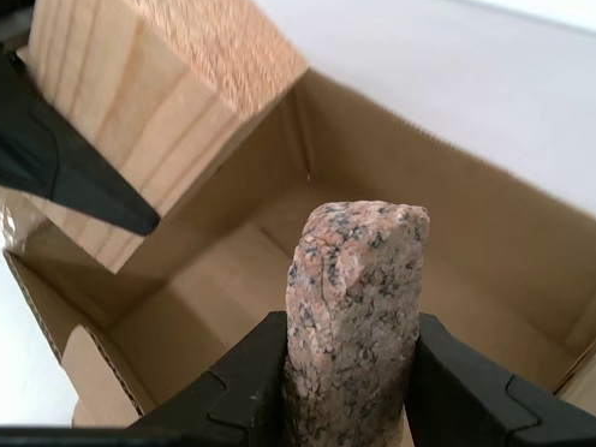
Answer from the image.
further back: the rock at 350,319 or the bare box floor at 468,326: the bare box floor
dist the rock at 350,319 to the bare box floor at 468,326: 0.223 meters
farther from camera (the point at 218,190 vs the point at 452,340): the point at 218,190
the point at 344,260 distance from lens: 0.078 meters
the point at 445,177 depth: 0.254 meters
the point at 362,73 observed depth: 0.455 meters
estimated depth of the point at 51,240: 0.260 meters
the point at 452,340 ↔ the point at 344,260 distance: 0.029 meters
